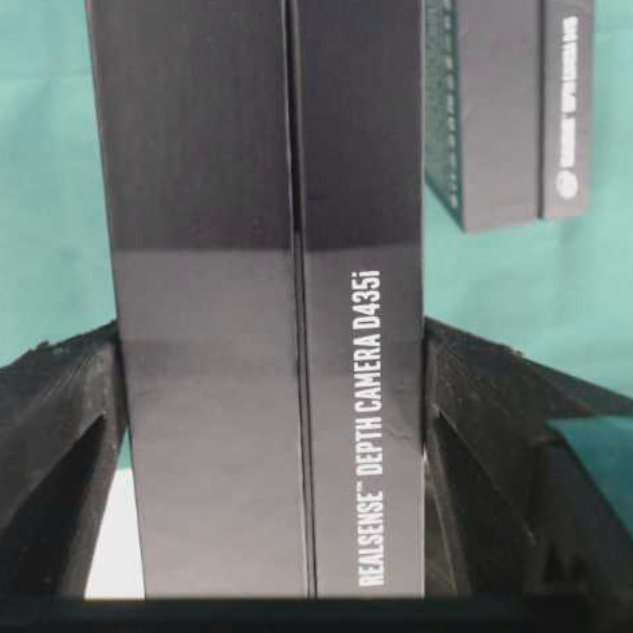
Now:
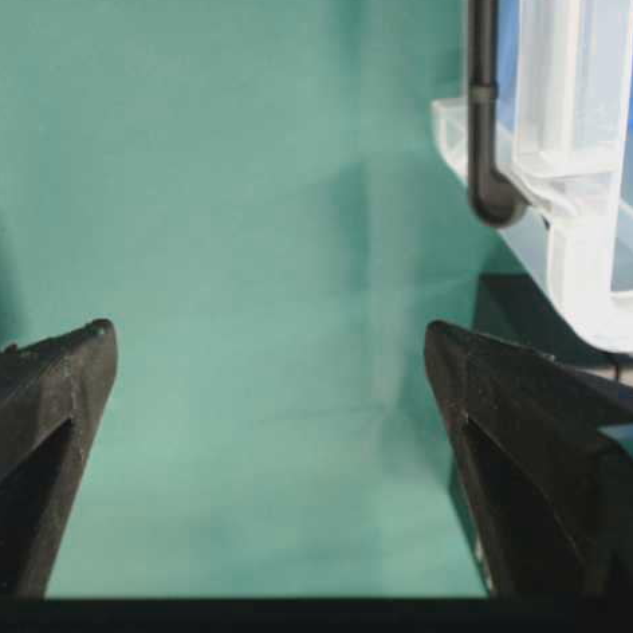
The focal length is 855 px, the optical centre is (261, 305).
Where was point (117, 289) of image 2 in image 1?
out of view
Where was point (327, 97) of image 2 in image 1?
out of view
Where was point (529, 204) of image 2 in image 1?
out of view
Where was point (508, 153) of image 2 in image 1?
out of view
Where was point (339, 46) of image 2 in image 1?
out of view
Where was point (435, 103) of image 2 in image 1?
out of view
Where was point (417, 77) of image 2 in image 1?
out of view
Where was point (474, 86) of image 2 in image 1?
out of view
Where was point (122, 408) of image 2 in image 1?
out of view
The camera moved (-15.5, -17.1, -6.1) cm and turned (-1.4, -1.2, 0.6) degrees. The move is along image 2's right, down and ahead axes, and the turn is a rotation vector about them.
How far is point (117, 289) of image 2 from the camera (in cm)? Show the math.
Match in image 1: out of view, so can't triangulate
Depth ≈ 40.9 cm
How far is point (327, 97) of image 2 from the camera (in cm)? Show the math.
Match in image 1: out of view, so can't triangulate
Depth ≈ 37.5 cm
